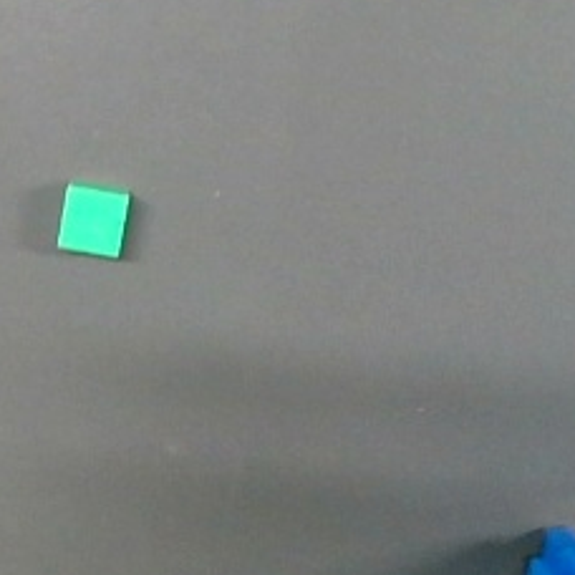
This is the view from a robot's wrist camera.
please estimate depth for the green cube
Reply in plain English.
Somewhere near 572 mm.
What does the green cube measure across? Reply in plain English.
37 mm or so.
